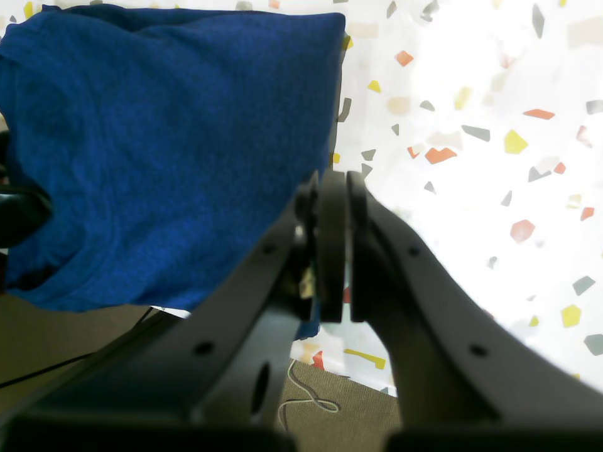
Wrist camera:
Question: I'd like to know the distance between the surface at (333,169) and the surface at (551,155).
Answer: 12.2cm

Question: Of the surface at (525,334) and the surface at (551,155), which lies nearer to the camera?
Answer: The surface at (551,155)

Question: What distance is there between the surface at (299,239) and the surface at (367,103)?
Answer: 13.6cm

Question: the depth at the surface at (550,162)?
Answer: 17.2cm

